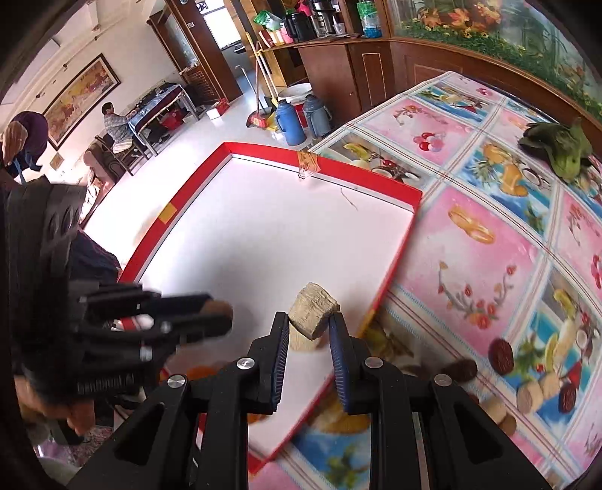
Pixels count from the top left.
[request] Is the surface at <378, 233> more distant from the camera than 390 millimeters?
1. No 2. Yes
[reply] 1
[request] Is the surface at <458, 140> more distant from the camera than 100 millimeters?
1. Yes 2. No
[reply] 1
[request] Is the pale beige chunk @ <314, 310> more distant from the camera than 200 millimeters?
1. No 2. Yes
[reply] 1
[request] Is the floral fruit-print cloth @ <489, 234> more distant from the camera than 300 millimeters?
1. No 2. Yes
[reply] 1
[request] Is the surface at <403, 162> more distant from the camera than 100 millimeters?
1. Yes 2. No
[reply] 1
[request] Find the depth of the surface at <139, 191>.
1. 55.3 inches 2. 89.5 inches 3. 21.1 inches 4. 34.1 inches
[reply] 2
